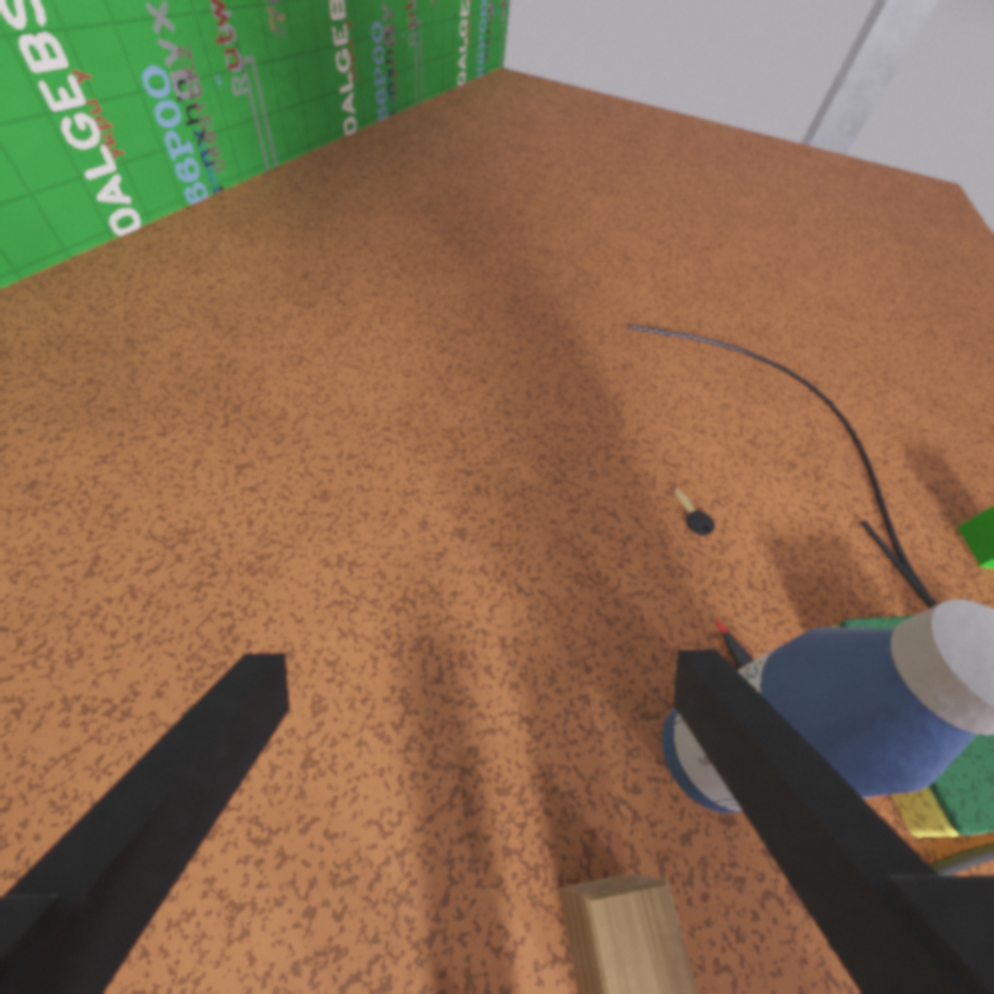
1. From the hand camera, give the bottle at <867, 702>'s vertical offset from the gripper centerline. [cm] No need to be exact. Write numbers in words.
two centimetres down
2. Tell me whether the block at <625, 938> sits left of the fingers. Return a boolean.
false
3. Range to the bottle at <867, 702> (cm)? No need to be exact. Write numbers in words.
thirteen centimetres
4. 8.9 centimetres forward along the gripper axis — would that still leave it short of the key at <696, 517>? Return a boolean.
true
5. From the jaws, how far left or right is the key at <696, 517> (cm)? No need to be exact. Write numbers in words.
fourteen centimetres right
